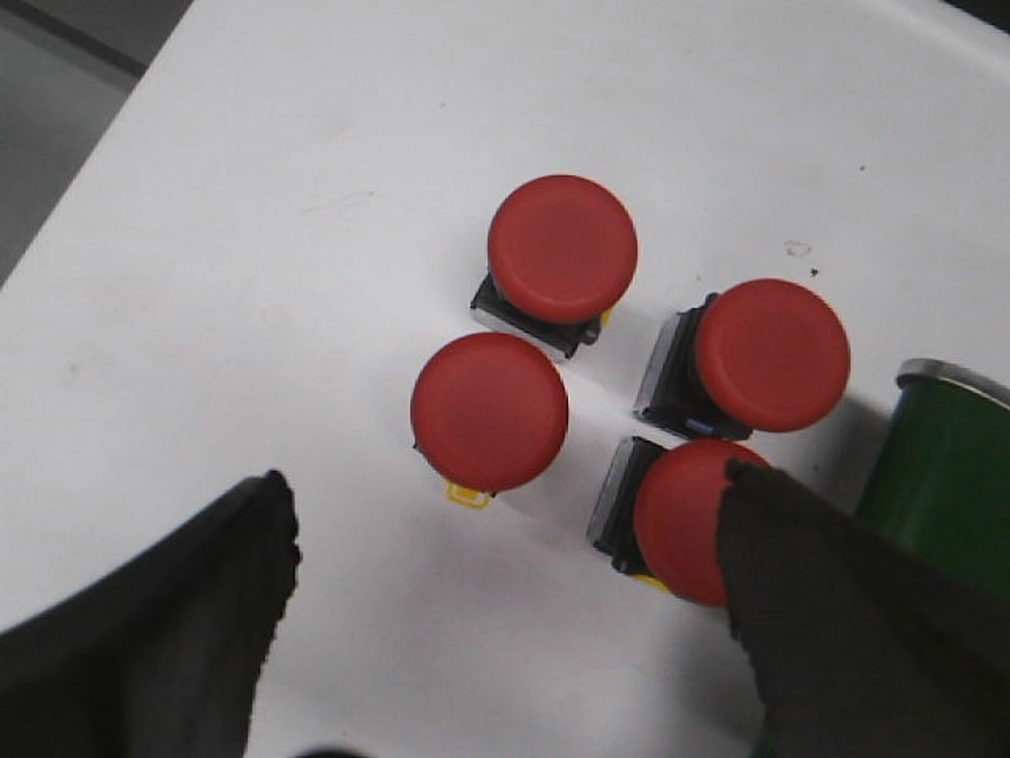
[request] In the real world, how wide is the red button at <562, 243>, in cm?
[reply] 3.7 cm
